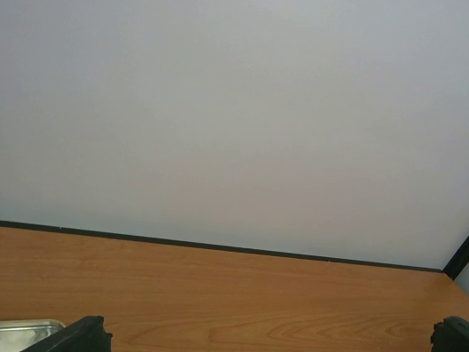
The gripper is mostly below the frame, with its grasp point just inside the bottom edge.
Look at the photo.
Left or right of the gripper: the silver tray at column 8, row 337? left
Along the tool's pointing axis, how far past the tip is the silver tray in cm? 18.7 centimeters
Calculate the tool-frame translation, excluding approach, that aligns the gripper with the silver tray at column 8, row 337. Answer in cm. left by 26.4 centimeters / down by 18.7 centimeters
